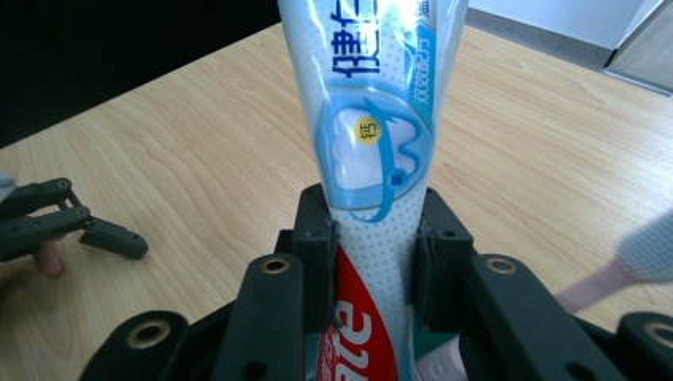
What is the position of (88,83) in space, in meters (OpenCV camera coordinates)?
(-0.701, -0.302, 0.968)

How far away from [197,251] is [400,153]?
0.710 feet

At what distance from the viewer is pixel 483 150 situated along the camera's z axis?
0.960 feet

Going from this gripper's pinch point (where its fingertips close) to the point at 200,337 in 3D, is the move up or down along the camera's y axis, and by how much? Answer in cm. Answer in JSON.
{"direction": "down", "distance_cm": 2.0}

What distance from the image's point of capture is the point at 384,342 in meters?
0.082

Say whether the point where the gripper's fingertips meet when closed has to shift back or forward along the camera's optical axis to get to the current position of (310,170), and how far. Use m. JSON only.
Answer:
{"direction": "forward", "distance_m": 0.180}

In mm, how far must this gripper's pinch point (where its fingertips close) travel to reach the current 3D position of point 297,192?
171

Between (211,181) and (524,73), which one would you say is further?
(524,73)

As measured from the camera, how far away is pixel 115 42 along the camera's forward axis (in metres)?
0.945

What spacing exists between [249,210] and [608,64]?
1600 millimetres

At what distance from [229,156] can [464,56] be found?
0.276 metres

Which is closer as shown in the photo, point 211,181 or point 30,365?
point 30,365

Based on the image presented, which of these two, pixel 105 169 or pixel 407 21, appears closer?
pixel 407 21

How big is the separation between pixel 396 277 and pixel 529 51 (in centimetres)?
39.9

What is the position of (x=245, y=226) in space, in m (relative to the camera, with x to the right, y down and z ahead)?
(-0.069, 0.028, 0.262)

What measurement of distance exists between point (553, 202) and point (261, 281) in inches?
10.18

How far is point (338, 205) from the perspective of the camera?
0.079 meters

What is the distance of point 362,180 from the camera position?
0.249 feet

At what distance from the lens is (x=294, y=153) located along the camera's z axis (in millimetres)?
307

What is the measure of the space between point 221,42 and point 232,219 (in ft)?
3.273

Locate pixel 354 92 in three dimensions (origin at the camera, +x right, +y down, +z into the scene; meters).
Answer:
(0.004, -0.020, 0.072)

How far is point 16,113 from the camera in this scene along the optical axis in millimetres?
881

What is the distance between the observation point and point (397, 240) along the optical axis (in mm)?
80

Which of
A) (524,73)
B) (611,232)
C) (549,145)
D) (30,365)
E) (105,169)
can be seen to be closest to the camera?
(30,365)

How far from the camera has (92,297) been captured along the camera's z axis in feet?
0.771

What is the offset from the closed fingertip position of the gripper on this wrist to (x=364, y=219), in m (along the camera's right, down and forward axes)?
(-0.002, 0.000, -0.034)

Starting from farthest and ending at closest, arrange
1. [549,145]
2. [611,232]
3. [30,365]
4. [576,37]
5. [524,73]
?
1. [576,37]
2. [524,73]
3. [549,145]
4. [611,232]
5. [30,365]
